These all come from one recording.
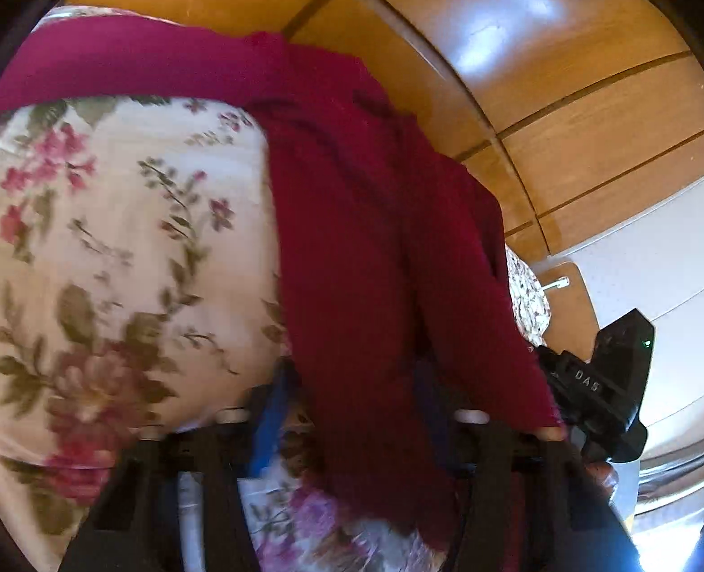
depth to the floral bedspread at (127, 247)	85 mm
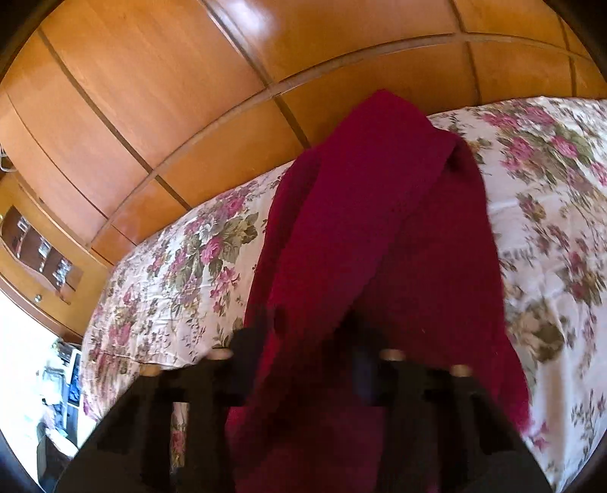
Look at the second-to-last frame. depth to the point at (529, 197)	574 mm
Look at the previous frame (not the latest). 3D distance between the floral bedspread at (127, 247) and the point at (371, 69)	374 mm
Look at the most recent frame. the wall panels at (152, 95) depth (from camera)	340 mm
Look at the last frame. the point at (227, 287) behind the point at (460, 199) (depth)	141 mm
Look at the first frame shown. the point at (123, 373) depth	70 mm
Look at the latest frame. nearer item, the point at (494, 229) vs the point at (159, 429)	The point at (159, 429)
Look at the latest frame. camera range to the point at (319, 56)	298 mm
